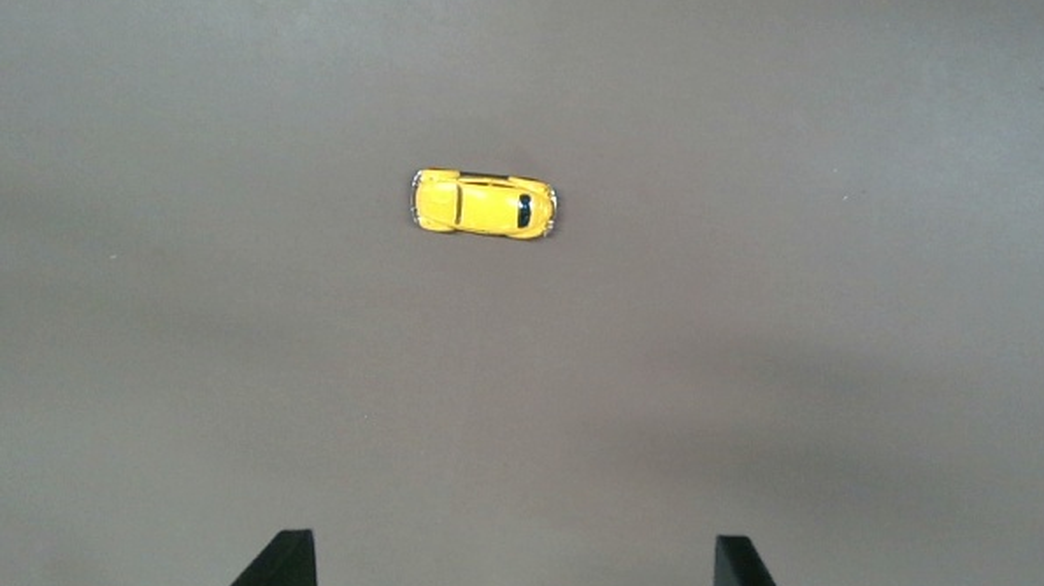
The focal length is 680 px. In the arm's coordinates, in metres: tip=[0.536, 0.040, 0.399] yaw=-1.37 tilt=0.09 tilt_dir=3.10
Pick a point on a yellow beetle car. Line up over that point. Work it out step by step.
Yellow beetle car: pixel (469, 202)
Spot straight below the gripper: (558, 275)
Offset right in the image ≈ -0.065 m
Offset up in the image ≈ 0.061 m
Image right, in the arm's axes = (cos(yaw), sin(yaw)) = (cos(-1.37), sin(-1.37)) = (0.199, -0.980)
Image up, in the arm's axes = (-sin(yaw), cos(yaw)) = (0.980, 0.199)
Move = offset right * image right + offset up * image up = -0.065 * (0.199, -0.980) + 0.061 * (0.980, 0.199) = (0.047, 0.076) m
Target = tip + move = (0.536, 0.040) + (0.047, 0.076) = (0.583, 0.116) m
Distance to move = sqrt(0.047^2 + 0.076^2) = 0.089 m
Lined up before the move (within 0.02 m)? 0.089 >= 0.02, so no
